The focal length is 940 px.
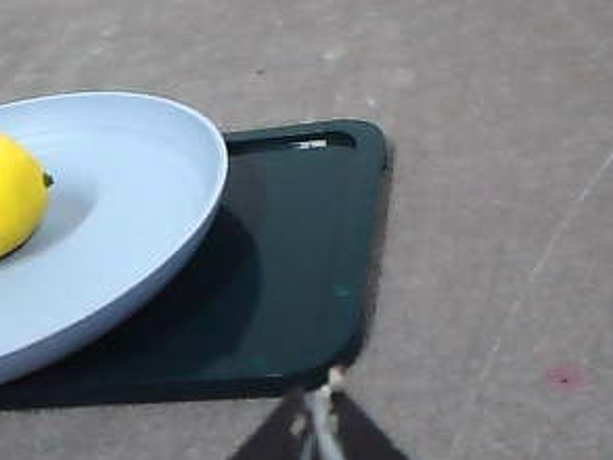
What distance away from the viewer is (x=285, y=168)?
409 mm

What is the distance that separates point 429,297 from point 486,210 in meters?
0.055

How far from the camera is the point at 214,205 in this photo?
34.1 centimetres

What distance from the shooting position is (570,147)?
15.28 inches

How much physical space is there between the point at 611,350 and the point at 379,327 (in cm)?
7.5

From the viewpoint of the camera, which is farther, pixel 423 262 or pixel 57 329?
pixel 423 262

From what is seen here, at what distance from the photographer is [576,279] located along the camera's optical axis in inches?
12.64

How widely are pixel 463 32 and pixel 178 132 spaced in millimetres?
178

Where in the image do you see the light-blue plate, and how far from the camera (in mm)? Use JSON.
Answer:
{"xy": [132, 197], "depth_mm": 395}

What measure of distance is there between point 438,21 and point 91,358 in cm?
28.6

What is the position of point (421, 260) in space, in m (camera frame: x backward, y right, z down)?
(-0.346, 0.042, 0.011)

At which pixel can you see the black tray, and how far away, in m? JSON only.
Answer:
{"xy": [300, 256], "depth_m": 0.354}

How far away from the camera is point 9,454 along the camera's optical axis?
30.4 cm

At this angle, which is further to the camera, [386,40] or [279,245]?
[386,40]

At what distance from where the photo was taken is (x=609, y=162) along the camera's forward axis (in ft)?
1.226

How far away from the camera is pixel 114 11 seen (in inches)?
24.68

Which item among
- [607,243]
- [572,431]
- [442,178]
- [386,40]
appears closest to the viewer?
[572,431]

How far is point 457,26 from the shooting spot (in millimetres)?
507

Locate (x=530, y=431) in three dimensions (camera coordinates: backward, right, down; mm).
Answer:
(-271, 64, 58)
